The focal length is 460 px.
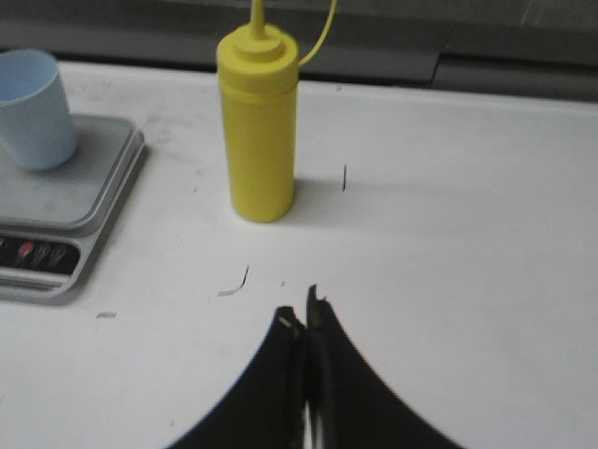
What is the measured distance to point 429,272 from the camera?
0.410 m

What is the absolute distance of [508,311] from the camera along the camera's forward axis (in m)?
0.383

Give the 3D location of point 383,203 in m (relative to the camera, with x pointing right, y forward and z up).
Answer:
(0.082, 0.465, 0.011)

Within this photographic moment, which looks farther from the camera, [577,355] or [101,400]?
[577,355]

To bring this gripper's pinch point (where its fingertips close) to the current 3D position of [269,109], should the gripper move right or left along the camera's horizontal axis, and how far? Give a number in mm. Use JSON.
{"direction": "left", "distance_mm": 25}

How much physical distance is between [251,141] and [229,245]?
109 mm

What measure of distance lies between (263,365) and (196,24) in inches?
21.44

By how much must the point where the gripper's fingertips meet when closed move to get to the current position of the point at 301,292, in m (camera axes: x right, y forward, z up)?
(-0.002, 0.278, -0.035)

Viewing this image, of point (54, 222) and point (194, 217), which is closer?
point (54, 222)

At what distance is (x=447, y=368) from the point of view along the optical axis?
35.1 centimetres

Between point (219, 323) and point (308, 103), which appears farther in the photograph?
point (308, 103)

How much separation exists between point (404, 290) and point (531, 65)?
340 millimetres

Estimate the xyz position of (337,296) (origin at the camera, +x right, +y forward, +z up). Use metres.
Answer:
(0.030, 0.393, -0.071)

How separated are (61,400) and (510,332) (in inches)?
13.59

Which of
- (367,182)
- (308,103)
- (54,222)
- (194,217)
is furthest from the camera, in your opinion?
(308,103)

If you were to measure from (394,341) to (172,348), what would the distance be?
0.575ft

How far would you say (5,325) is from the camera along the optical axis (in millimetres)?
370

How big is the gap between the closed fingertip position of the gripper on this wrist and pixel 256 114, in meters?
0.255

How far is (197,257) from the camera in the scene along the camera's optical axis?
417 mm

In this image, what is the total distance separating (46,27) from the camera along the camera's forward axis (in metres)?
0.574

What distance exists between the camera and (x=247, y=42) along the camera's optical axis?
1.074 feet

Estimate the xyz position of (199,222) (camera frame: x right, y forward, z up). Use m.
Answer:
(-0.100, 0.444, -0.007)

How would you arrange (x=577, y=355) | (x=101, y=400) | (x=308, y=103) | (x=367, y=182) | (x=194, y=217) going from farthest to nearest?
(x=308, y=103) > (x=367, y=182) > (x=194, y=217) > (x=577, y=355) > (x=101, y=400)

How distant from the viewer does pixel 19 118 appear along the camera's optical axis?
37.5cm

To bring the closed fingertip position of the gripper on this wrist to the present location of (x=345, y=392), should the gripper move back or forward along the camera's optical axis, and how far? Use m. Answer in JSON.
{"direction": "back", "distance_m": 0.042}

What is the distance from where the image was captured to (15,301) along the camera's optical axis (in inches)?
15.11

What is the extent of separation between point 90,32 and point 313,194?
0.361 meters
